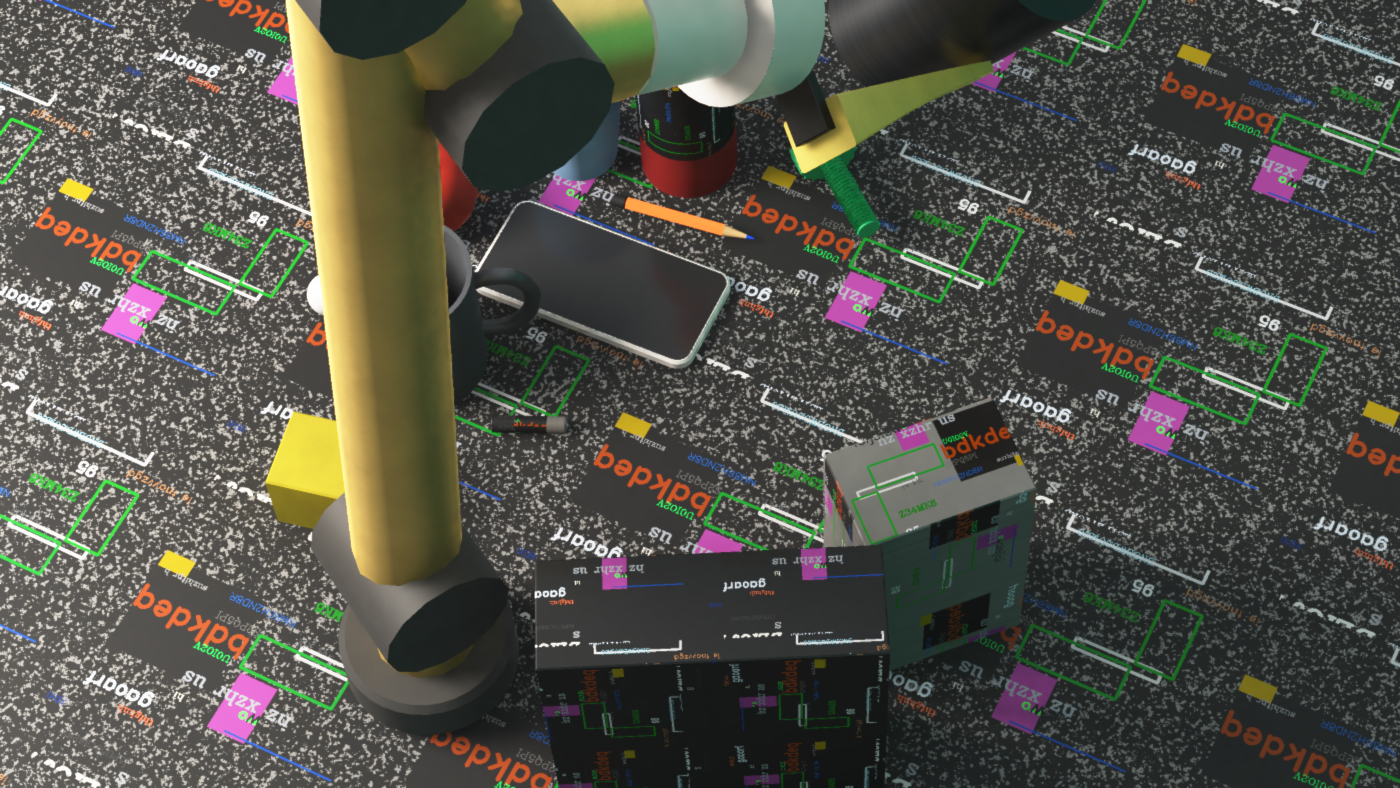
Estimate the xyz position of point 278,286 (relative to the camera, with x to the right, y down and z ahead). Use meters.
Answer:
(-0.258, -0.066, 1.824)

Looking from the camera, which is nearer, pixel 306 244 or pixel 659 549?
pixel 659 549

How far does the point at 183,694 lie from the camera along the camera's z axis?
5.533 ft

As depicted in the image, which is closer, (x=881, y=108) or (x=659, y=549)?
(x=881, y=108)

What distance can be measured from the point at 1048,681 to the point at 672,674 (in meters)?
0.285

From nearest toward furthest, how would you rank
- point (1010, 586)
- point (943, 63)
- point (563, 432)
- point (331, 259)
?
1. point (331, 259)
2. point (943, 63)
3. point (1010, 586)
4. point (563, 432)

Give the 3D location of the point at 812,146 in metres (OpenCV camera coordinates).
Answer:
(0.052, -0.114, 1.377)

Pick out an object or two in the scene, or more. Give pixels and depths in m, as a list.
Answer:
- pencil (676,216): 1.830 m
- box (715,669): 1.475 m

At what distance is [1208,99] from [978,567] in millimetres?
420

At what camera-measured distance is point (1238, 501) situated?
1724 mm

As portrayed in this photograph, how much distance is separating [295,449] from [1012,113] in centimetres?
50.3

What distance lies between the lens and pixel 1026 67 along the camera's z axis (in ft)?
6.191

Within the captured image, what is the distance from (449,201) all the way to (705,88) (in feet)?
1.514

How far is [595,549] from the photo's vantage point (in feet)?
5.655

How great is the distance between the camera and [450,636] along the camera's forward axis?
1.590 m

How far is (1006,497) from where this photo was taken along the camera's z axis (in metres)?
1.547

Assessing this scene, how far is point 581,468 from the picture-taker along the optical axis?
175.1 cm

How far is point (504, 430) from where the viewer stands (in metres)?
1.759
